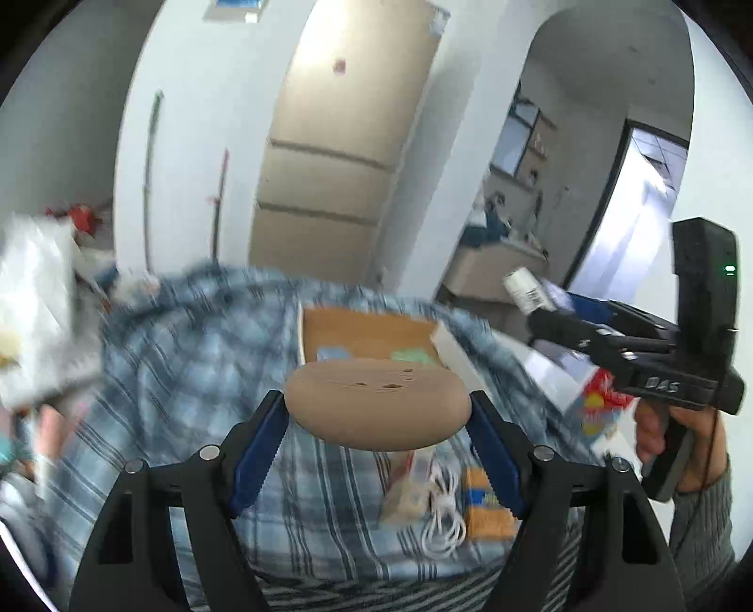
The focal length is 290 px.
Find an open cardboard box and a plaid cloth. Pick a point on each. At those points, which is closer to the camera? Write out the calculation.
Open cardboard box: pixel (367, 329), depth ~ 45.6 cm
Plaid cloth: pixel (188, 376), depth ~ 27.7 cm
Comparison: 27.7 < 45.6
Closer to the camera: plaid cloth
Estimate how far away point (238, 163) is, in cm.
125.0
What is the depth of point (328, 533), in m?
0.188
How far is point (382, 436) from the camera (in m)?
0.099
